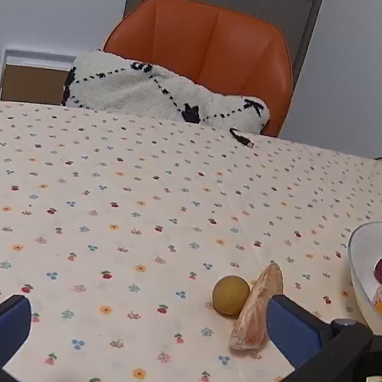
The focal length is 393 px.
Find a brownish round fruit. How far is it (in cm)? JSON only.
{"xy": [231, 295], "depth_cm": 24.6}
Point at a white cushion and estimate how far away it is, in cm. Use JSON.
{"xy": [165, 92], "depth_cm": 84.2}
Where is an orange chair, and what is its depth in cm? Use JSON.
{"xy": [207, 50], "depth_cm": 93.1}
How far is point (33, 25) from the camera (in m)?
1.467
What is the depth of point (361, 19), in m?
1.271
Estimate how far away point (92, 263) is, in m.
0.269
